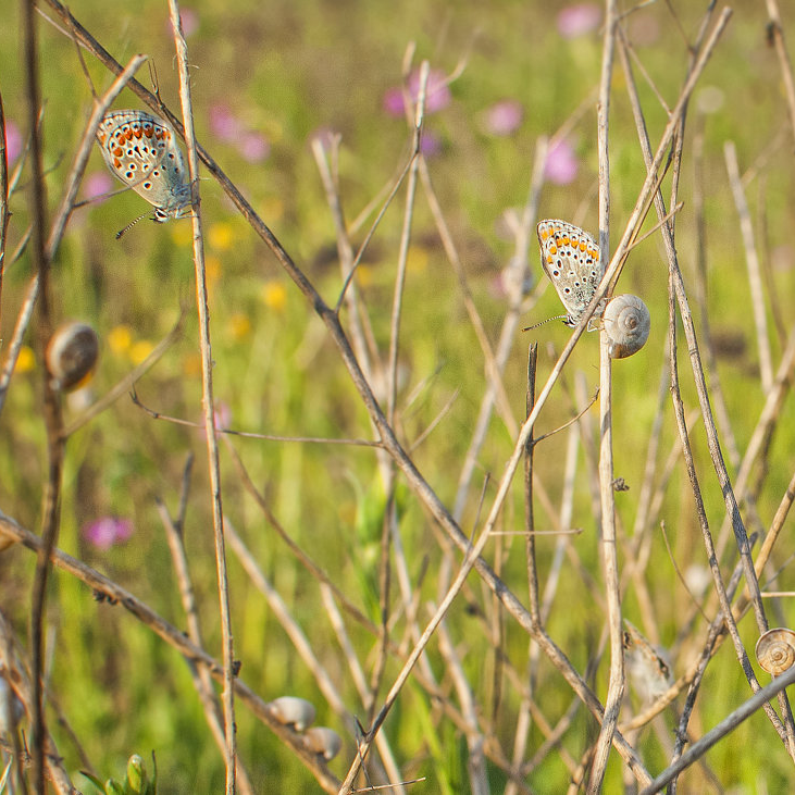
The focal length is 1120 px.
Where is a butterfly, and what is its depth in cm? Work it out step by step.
Pixel: (146, 162)
Edges: (112, 111), (184, 216)
Size in pixels = √((184 - 112)² + (216 - 111)²) = 127 px
Physical size ≈ 1.6 cm
Distance from the camera = focal length × physical size / size in pixels = 1120 × 1.6 / 127 = 14.1 cm
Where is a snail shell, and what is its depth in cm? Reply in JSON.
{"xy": [0, 697], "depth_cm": 15.5}
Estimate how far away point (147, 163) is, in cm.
14.5
